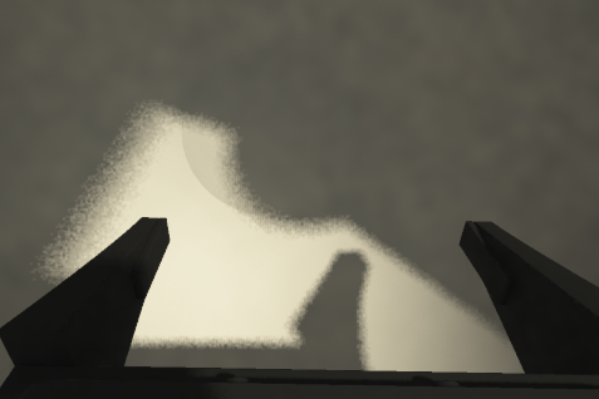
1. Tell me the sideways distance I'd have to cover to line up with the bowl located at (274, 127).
0.014 m left
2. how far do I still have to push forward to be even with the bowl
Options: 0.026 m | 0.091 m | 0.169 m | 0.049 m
0.049 m
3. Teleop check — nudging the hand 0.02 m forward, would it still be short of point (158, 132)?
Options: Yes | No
Yes
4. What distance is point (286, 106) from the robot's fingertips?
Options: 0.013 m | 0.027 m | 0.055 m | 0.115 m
0.055 m
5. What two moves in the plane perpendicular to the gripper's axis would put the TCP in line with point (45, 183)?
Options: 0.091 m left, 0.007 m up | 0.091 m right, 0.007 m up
0.091 m left, 0.007 m up
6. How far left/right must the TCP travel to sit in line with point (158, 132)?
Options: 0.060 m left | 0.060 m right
0.060 m left
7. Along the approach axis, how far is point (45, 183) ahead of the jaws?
0.016 m
